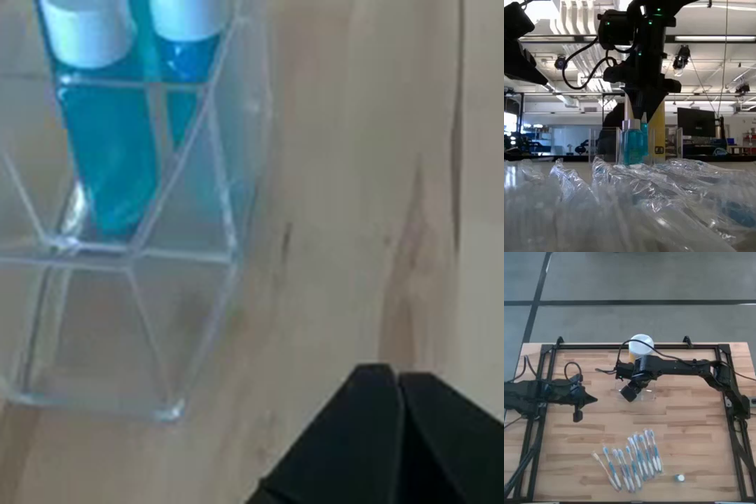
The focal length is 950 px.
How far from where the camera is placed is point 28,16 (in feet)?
0.85

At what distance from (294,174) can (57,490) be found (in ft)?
0.43

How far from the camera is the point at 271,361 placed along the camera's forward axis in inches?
11.26

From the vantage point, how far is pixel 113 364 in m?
0.29

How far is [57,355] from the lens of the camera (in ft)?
0.96

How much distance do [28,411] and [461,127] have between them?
17.6cm

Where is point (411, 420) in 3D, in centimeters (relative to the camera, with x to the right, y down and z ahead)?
(1.5, 1.6, 9.1)

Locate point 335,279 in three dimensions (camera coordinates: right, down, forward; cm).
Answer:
(2.7, 0.9, 30.1)

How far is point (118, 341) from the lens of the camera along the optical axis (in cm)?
29.5

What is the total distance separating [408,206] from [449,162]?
0.02 m

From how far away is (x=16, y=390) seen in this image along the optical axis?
0.942 ft

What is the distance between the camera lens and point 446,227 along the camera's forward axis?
310 mm

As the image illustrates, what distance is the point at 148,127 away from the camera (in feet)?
0.89

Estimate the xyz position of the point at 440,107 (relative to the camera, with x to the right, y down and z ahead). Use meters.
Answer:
(0.069, -0.053, 0.342)

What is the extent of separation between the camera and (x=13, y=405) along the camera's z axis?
0.934 ft
